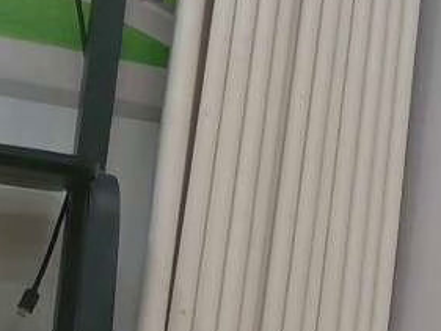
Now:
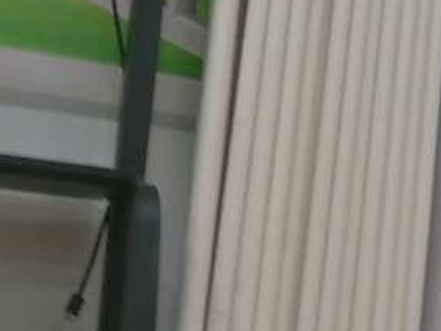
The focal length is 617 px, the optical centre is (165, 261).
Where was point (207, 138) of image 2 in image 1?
[172, 127]
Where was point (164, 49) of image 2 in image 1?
[128, 35]
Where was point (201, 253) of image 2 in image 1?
[164, 247]
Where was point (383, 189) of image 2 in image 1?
[353, 183]
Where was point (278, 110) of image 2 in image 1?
[246, 100]
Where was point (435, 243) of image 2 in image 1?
[405, 241]
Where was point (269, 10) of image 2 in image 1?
out of view
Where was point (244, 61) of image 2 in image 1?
[211, 48]
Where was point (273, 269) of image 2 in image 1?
[239, 264]
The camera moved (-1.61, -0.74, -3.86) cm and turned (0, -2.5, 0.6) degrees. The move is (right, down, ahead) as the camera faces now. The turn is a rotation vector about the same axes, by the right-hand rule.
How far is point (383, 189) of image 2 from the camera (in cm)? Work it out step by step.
Same point in image 1: (353, 183)
Lens distortion: small
Corrected for the turn = (353, 183) rotated by (0, 2.5, -0.6) degrees = (382, 180)
Parallax in y = 180 - 189 = -9 px, too small to triangulate
Depth ≈ 90.6 cm
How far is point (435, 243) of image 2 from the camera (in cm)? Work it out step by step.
Same point in image 1: (405, 241)
Lens distortion: small
Corrected for the turn = (405, 241) rotated by (0, 2.5, -0.6) degrees = (436, 238)
Parallax in y = 238 - 243 = -5 px, too small to triangulate
Depth ≈ 94.6 cm
